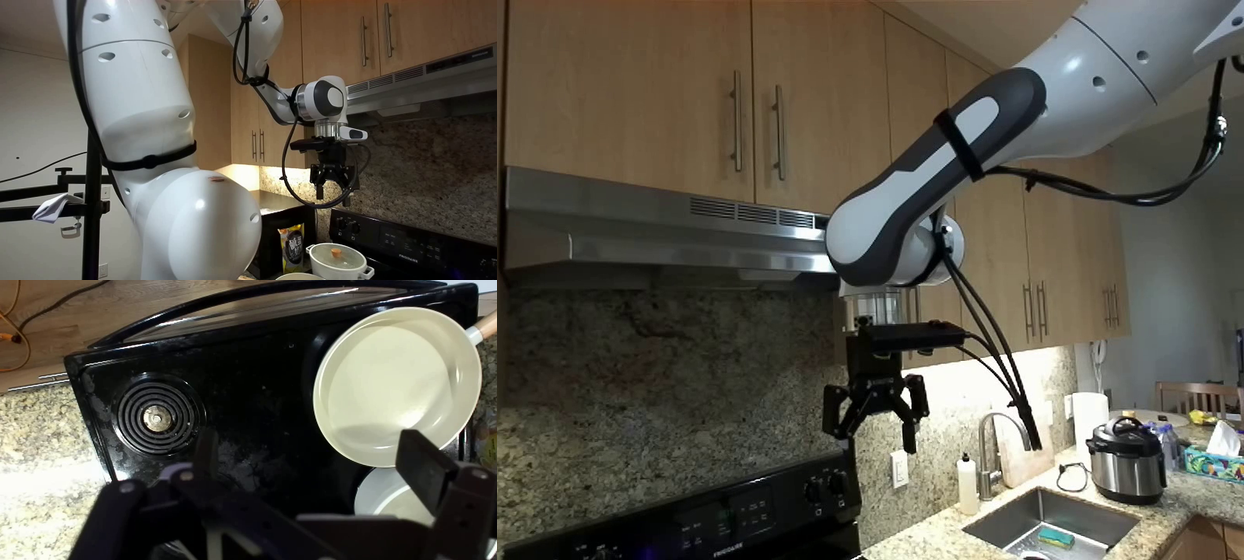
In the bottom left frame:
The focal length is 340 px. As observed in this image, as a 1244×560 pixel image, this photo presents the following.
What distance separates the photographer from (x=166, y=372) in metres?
0.64

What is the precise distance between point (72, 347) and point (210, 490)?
1.72 meters

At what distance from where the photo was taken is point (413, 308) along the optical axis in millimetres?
556

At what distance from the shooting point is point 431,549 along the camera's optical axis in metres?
0.08

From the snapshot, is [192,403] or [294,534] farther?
[192,403]

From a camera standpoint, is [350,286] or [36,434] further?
[36,434]

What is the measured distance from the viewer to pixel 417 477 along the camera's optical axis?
0.471 ft

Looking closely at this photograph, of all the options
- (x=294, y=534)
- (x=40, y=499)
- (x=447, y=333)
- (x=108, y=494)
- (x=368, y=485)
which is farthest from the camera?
(x=40, y=499)

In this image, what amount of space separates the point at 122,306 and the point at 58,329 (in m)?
0.32

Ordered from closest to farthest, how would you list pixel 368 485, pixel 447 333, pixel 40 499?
1. pixel 447 333
2. pixel 368 485
3. pixel 40 499

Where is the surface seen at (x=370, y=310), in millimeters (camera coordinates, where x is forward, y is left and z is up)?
(598, -219, 196)

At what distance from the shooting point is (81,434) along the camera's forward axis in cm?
74.1

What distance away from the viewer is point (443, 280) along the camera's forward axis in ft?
4.67

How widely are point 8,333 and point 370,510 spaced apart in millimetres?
1712

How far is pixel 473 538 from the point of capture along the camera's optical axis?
0.266 ft

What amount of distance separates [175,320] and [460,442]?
667 millimetres

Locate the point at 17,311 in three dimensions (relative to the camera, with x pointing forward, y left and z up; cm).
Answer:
(151.0, 104.6, 49.3)

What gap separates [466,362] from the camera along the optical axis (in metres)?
0.61

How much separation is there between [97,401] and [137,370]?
0.353 ft

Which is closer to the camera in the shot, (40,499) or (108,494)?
(108,494)

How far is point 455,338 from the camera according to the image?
591 mm

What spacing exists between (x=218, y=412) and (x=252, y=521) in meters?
0.59

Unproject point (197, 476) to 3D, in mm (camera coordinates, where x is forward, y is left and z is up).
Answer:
(116, 18, -19)
